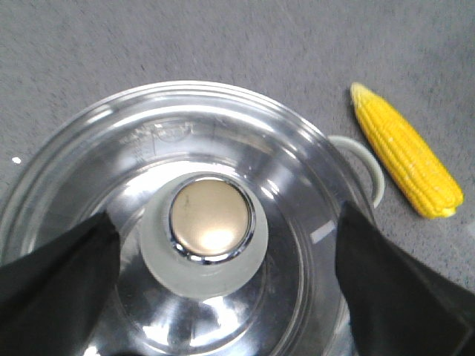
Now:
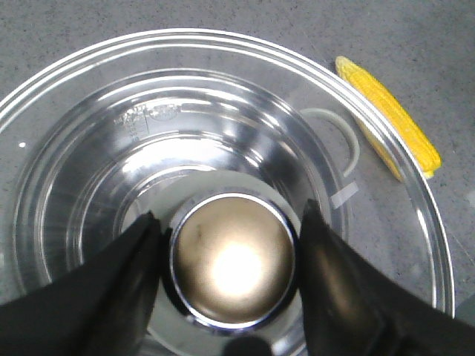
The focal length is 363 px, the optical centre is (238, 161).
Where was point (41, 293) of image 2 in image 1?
on the gripper
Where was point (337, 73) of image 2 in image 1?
[351, 101]
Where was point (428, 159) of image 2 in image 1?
[451, 195]
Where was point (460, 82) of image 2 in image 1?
out of view
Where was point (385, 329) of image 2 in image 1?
on the gripper
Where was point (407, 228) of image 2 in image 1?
hidden
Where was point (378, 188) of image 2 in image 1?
[395, 223]
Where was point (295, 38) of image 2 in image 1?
[309, 63]
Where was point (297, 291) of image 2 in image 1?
moved
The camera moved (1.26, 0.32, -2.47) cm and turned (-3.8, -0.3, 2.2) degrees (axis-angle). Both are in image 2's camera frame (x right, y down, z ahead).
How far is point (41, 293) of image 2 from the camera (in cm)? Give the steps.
Match in image 1: it moves with the camera, so can't triangulate
Depth by eye ≈ 7.1 cm
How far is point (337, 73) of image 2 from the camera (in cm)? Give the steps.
Match in image 1: (351, 101)
Lens distortion: small
Without the rotation = (351, 101) rotated by (3.8, 0.3, -2.2) degrees = (352, 71)
Shift in x = 352 - 337 = 15 px
Pixels from centre = 352 - 238 = 114 px
Depth = (focal length × move right - pixels from centre × move ahead) / shift = (363 × 1.26 - 114 × (-2.47)) / 15 = (457.38 - (-281.58)) / 15 = 738.96 / 15 = 49.3 cm
